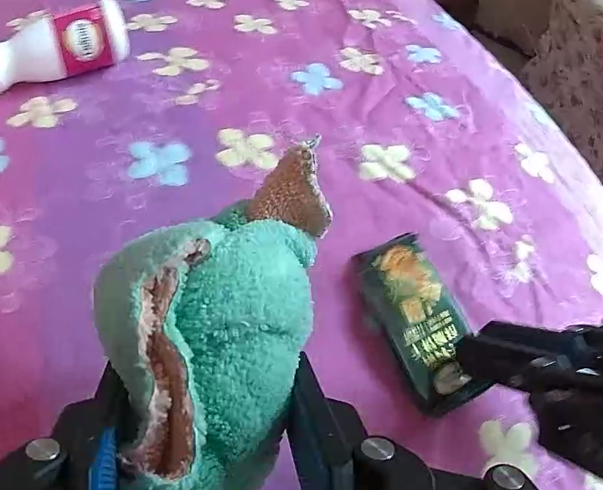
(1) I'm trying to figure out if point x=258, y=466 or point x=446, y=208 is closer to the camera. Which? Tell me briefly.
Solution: Should be point x=258, y=466.
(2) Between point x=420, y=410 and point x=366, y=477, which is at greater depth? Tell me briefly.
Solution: Point x=420, y=410, I'd say.
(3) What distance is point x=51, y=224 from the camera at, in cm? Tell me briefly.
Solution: Estimated at 20.7 cm.
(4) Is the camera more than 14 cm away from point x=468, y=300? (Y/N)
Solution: Y.
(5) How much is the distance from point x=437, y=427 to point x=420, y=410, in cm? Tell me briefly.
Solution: Looks like 1.2 cm.
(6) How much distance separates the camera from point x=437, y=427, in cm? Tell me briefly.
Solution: Approximately 19.2 cm.
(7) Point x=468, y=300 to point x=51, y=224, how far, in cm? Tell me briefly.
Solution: Just about 22.7 cm.
